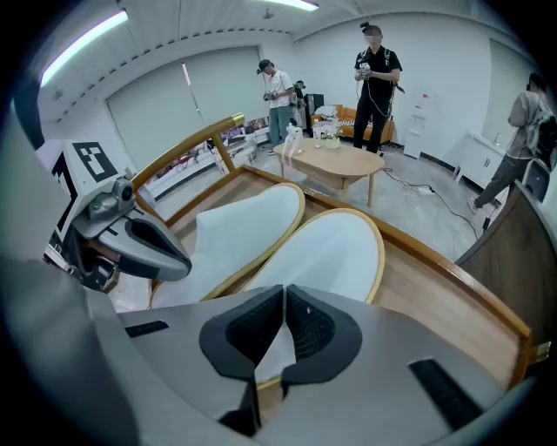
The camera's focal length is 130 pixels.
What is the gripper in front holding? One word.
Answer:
Nothing
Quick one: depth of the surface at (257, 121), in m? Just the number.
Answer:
2.82
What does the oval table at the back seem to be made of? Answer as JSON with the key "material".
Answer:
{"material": "wood"}
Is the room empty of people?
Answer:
No, people are there.
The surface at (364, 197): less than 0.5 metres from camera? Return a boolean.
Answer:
false
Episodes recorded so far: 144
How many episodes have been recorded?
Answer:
So far, 144 episodes have been recorded.
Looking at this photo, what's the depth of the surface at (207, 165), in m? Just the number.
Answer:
2.76
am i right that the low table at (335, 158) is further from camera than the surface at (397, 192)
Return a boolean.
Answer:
false
